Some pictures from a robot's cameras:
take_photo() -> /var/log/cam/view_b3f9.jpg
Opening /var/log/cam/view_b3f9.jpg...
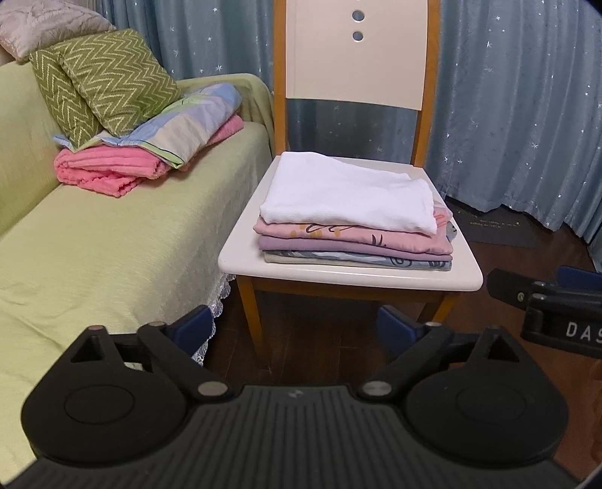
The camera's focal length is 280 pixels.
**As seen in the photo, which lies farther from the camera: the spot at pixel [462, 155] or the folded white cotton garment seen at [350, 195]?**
spot at pixel [462, 155]

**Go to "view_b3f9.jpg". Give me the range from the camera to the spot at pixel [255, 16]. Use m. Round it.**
0.76

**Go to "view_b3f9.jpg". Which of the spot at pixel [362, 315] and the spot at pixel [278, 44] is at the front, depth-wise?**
spot at pixel [278, 44]

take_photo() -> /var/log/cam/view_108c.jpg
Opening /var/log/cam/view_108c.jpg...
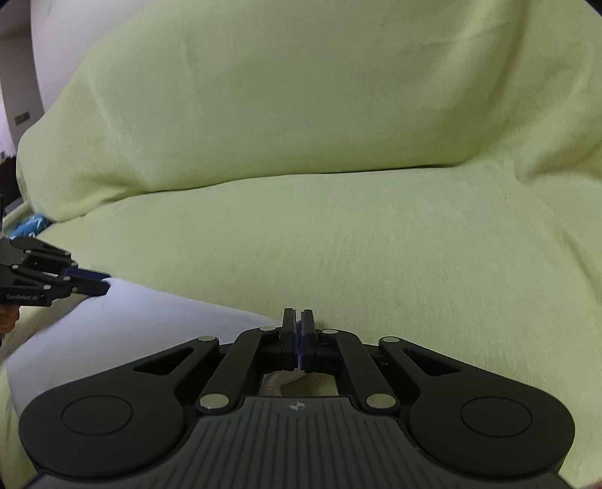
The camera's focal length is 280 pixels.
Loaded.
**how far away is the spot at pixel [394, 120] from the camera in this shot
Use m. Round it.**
0.36

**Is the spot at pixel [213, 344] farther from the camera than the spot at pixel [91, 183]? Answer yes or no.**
no

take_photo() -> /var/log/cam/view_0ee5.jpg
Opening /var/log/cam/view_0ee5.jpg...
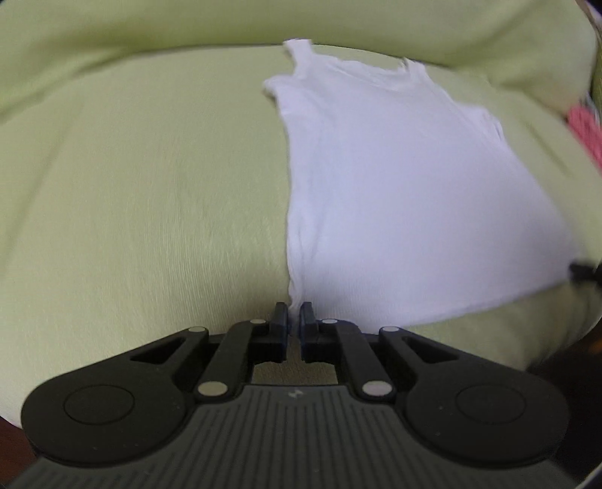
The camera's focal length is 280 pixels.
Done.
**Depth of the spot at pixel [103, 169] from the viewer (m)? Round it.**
0.24

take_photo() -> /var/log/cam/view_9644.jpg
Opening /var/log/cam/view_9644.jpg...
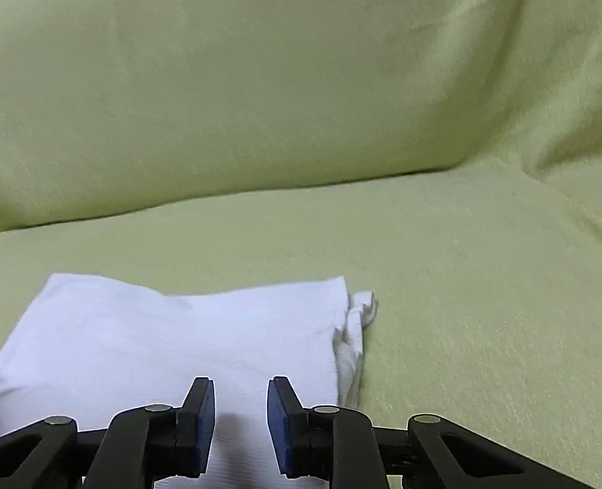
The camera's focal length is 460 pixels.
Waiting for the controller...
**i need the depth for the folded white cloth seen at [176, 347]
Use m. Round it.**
0.24

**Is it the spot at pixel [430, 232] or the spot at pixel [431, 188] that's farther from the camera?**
spot at pixel [431, 188]

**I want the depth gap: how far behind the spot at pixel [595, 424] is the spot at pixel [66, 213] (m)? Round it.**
0.47

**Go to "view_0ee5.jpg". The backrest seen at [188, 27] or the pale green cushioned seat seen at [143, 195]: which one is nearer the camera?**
pale green cushioned seat

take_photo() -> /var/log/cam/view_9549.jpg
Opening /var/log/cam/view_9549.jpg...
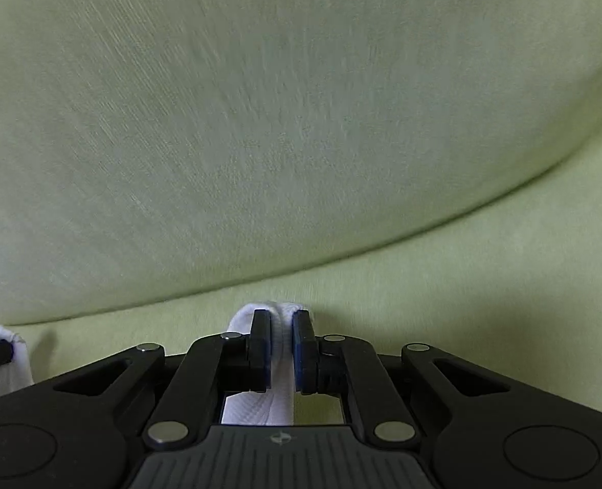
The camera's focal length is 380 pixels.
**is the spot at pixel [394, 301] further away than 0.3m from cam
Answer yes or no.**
no

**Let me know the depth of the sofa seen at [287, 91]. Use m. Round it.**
0.16

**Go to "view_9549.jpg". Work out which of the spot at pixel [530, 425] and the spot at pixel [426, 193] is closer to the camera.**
spot at pixel [530, 425]

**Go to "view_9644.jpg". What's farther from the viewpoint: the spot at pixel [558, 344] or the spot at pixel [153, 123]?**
spot at pixel [153, 123]

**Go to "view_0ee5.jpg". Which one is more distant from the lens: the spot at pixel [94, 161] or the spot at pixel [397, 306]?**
spot at pixel [94, 161]

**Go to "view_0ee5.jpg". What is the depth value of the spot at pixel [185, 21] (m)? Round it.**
0.35

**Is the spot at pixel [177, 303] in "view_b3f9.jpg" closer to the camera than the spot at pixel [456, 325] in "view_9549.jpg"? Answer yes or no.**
no

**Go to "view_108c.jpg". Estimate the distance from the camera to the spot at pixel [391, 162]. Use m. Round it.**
0.42

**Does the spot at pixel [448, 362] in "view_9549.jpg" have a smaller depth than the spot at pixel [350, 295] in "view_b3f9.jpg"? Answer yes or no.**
yes

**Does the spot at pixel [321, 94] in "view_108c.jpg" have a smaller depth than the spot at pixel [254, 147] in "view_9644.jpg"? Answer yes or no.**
yes

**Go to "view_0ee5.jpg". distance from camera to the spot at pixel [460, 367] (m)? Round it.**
0.06

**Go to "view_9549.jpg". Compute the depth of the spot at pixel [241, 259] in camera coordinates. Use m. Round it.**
0.22

